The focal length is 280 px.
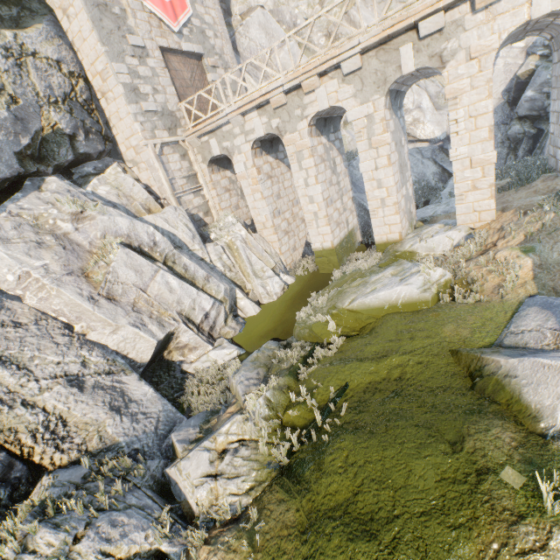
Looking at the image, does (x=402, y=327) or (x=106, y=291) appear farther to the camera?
(x=106, y=291)

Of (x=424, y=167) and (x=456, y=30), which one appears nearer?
(x=456, y=30)

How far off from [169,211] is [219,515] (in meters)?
11.1

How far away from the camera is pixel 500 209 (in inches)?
399

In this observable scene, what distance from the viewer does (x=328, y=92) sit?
10.3 m

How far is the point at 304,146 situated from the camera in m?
11.6

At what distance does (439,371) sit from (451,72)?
28.8ft

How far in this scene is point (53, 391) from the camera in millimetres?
7012

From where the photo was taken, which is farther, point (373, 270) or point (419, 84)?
point (419, 84)

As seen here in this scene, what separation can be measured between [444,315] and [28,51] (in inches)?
646

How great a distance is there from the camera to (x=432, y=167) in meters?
20.0

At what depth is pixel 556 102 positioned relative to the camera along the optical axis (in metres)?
9.59

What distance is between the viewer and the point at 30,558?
4.32 meters

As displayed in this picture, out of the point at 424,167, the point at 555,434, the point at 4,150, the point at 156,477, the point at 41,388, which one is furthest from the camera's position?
the point at 424,167

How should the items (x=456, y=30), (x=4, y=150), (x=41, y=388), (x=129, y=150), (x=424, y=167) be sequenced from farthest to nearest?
(x=424, y=167) > (x=129, y=150) > (x=4, y=150) > (x=456, y=30) > (x=41, y=388)

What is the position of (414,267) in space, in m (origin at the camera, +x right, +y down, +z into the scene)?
(4.04, -0.38, 8.43)

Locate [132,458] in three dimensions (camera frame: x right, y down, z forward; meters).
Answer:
(-3.63, 4.41, 6.89)

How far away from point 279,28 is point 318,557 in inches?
1139

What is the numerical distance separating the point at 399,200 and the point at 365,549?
10.8 meters

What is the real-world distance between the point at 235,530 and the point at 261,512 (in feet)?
1.61

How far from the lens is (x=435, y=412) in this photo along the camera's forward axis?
4.67 metres

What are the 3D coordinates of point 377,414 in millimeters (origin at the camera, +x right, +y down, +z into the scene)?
(1817, 2501, 5215)

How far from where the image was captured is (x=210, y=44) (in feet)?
52.7
